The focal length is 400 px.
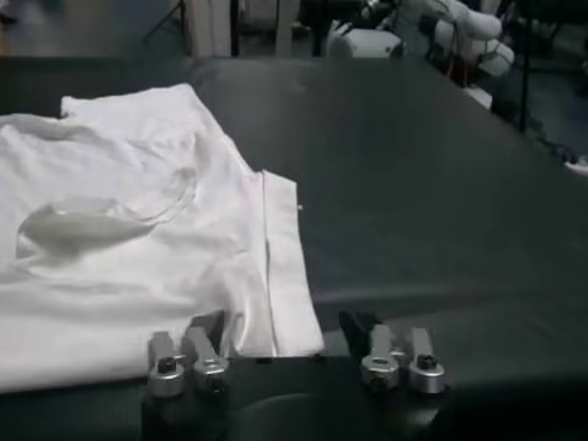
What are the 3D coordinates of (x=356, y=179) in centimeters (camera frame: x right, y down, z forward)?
(6.3, -4.2, 41.1)

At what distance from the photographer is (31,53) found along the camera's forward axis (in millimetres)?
2765

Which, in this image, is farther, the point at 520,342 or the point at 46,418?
the point at 520,342

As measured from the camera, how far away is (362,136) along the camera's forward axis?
482 mm

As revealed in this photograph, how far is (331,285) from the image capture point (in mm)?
299

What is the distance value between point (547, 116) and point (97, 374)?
9.735ft

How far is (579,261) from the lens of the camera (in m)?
0.34

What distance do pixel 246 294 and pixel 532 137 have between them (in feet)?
8.15

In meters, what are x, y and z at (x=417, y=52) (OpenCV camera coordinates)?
(0.949, -1.302, 3.134)

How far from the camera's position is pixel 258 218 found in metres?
0.34

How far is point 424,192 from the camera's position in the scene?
1.323 feet

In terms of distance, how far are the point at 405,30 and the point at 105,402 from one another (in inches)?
138.64

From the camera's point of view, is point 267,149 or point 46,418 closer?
point 46,418

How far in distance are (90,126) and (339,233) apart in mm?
298

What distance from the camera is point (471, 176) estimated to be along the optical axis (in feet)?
1.42

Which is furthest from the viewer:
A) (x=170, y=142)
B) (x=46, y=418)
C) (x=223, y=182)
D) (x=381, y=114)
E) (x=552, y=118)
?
(x=552, y=118)

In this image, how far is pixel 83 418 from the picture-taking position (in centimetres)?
20.7

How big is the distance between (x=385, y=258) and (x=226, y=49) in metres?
1.18

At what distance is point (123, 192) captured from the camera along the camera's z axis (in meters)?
0.35

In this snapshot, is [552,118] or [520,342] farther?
[552,118]

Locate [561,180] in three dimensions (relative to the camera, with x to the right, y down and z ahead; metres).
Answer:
(0.285, -0.043, 0.442)

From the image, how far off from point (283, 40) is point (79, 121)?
1251 mm

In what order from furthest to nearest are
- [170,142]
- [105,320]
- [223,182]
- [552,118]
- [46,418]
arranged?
[552,118] > [170,142] > [223,182] > [105,320] > [46,418]
